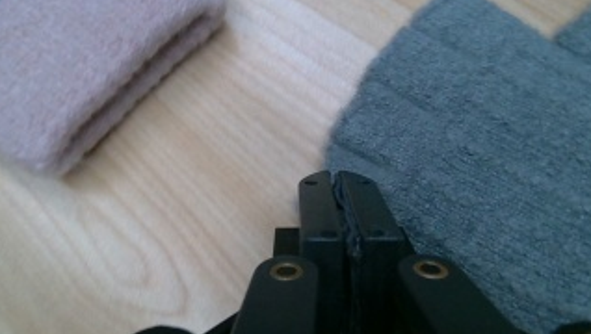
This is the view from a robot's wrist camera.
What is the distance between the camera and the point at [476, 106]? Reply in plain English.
Looking through the camera, the point at [476, 106] is about 122 millimetres away.
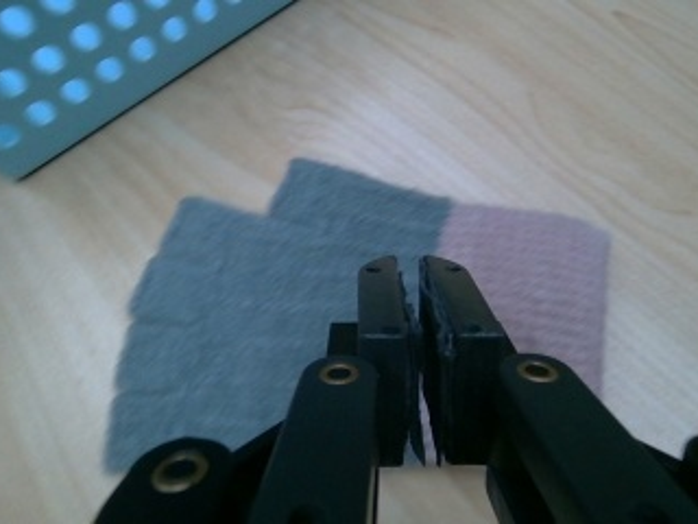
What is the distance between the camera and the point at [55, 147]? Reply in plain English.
Looking through the camera, the point at [55, 147] is about 194 millimetres away.
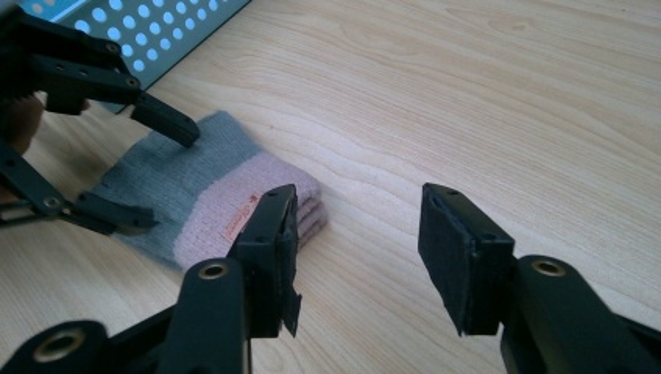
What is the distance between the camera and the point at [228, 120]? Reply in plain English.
Looking through the camera, the point at [228, 120] is about 251 millimetres away.
